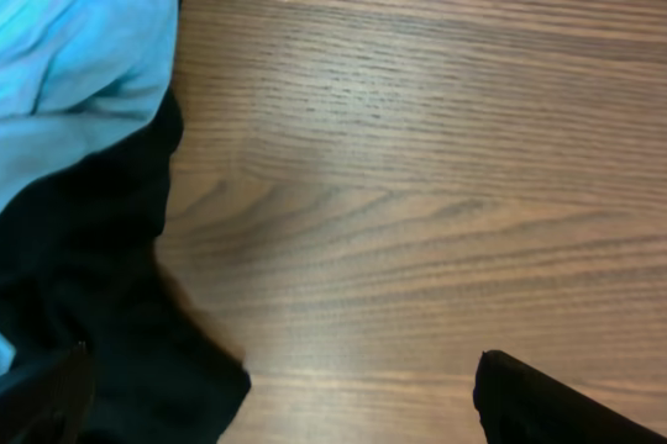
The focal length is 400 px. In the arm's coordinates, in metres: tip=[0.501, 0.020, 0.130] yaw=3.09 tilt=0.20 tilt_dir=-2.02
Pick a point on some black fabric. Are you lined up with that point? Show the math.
Black fabric: at (72, 289)
Spot straight below the gripper: (265, 219)
Error right in the image: about -0.101 m
Error up in the image: about -0.031 m
Image right, in the arm's axes = (cos(yaw), sin(yaw)) = (cos(3.09), sin(3.09)) = (-0.999, 0.052)
Image up, in the arm's axes = (-sin(yaw), cos(yaw)) = (-0.052, -0.999)
Move = error right * image right + error up * image up = -0.101 * (-0.999, 0.052) + (-0.031) * (-0.052, -0.999) = (0.103, 0.026) m
New position = tip + move = (0.501, 0.020) + (0.103, 0.026) = (0.604, 0.046) m
Distance to move = sqrt(0.103^2 + 0.026^2) = 0.106 m
Lined up (within 0.02 m)? 0.106 >= 0.02, so no
